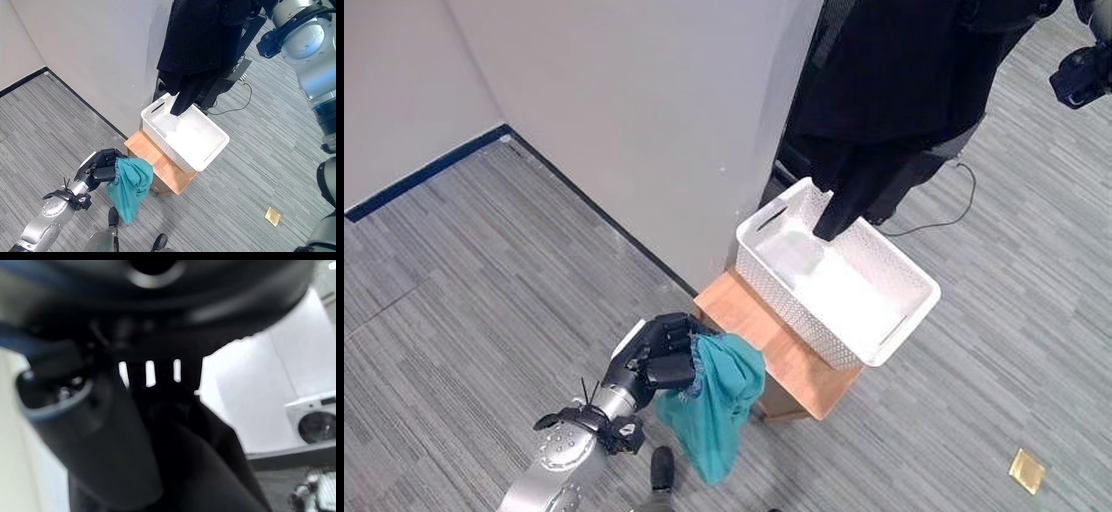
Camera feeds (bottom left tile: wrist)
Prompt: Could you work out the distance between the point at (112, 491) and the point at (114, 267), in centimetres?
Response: 8.3

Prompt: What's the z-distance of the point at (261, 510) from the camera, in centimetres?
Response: 8.6

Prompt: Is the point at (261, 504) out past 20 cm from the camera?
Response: Nope

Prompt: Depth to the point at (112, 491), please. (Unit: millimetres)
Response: 76

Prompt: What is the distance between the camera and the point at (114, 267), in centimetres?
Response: 5.0

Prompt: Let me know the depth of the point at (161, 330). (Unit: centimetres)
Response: 6.3

